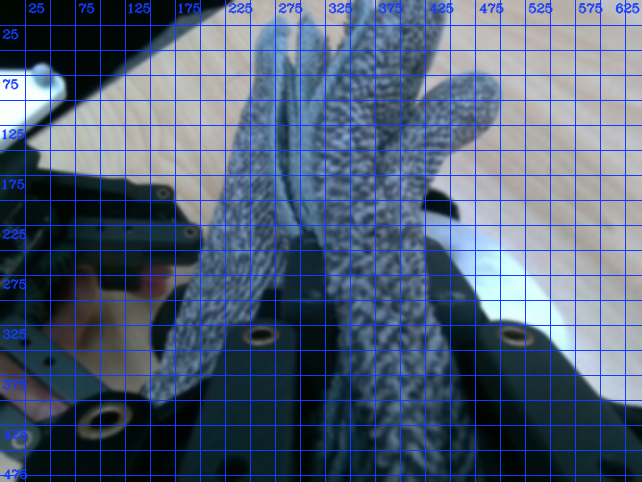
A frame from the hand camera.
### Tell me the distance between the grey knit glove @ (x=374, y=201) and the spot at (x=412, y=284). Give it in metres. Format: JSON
{"value_m": 0.019}

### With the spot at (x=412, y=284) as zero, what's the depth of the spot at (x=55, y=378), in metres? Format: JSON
{"value_m": 0.061}

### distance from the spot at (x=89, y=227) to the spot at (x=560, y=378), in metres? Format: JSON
{"value_m": 0.163}

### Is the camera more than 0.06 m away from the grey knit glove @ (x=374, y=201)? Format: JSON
{"value": true}

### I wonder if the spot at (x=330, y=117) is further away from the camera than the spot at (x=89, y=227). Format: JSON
{"value": false}

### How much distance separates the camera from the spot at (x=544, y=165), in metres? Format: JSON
{"value_m": 0.228}

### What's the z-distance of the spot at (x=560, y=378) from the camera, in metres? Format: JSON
{"value_m": 0.060}

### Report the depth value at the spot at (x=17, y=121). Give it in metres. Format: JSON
{"value_m": 0.123}

